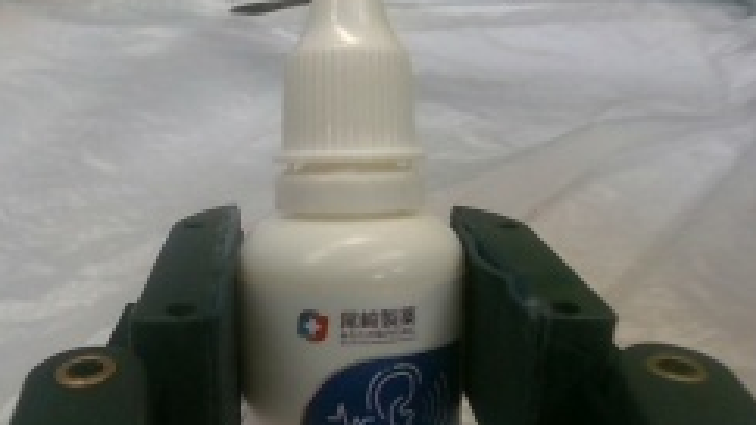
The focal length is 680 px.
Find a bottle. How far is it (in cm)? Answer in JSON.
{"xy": [351, 264], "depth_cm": 8.5}
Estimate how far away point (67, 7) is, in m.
0.291
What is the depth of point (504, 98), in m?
0.245
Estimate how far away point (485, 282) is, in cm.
8.9
